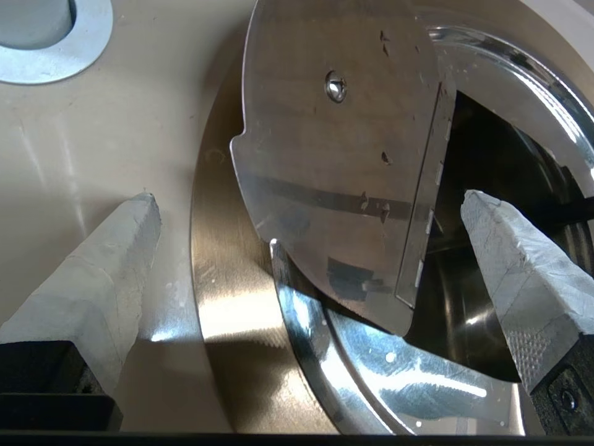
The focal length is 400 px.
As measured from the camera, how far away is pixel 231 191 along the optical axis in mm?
146

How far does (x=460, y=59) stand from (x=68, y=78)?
0.193 meters

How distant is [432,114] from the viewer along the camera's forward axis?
0.630 feet

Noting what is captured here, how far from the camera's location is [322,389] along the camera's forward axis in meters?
0.145

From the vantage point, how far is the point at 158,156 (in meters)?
0.144

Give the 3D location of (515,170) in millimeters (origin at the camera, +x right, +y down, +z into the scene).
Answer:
(119, -28, 224)

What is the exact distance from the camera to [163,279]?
0.136 meters

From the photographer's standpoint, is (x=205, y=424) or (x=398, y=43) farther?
(x=398, y=43)

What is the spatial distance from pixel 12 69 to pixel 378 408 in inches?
6.94

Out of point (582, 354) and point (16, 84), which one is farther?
point (16, 84)

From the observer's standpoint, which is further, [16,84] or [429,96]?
[429,96]

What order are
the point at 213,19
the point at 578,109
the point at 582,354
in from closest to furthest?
the point at 582,354
the point at 213,19
the point at 578,109

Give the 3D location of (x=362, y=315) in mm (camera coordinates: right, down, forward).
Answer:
(25, 36, 157)

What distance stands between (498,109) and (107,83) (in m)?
0.198

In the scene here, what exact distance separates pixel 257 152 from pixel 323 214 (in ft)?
0.121

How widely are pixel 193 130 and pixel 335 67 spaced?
5.8 centimetres

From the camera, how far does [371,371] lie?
156 millimetres

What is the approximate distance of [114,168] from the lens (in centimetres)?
13.6

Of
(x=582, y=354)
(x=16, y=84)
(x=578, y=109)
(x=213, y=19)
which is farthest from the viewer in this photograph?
(x=578, y=109)

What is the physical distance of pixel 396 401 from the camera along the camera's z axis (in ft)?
0.517

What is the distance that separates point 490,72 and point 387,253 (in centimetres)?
13.7

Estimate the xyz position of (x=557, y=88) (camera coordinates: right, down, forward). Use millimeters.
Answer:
(157, -81, 250)

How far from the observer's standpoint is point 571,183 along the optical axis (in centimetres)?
23.8
